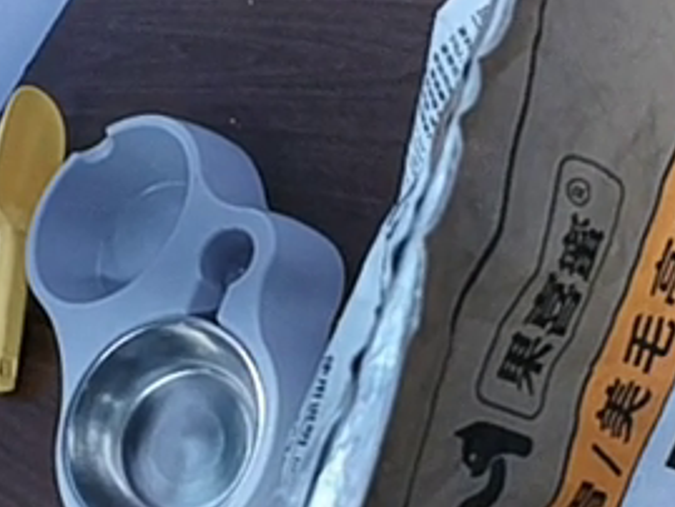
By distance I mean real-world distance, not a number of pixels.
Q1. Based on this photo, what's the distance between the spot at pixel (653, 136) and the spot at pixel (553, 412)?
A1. The spot at pixel (553, 412) lies at a distance from the spot at pixel (653, 136) of about 1.9 inches.

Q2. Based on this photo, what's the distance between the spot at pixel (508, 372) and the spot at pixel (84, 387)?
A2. The spot at pixel (84, 387) lies at a distance from the spot at pixel (508, 372) of about 14.3 inches.

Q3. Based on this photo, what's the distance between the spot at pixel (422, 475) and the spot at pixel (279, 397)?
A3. The spot at pixel (279, 397) lies at a distance from the spot at pixel (422, 475) of about 10.8 inches.

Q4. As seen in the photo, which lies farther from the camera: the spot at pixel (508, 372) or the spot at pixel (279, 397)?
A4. In this photo, of the spot at pixel (508, 372) and the spot at pixel (279, 397), the more distant one is the spot at pixel (279, 397).

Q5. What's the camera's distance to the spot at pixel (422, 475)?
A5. The spot at pixel (422, 475) sits 4.5 inches from the camera.

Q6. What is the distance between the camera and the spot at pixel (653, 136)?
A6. From where the picture was taken, the spot at pixel (653, 136) is about 5.2 inches away.

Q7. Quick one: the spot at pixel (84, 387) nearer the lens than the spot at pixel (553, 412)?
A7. no

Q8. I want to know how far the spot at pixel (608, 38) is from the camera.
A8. In this image, the depth of the spot at pixel (608, 38) is roughly 5.1 inches.

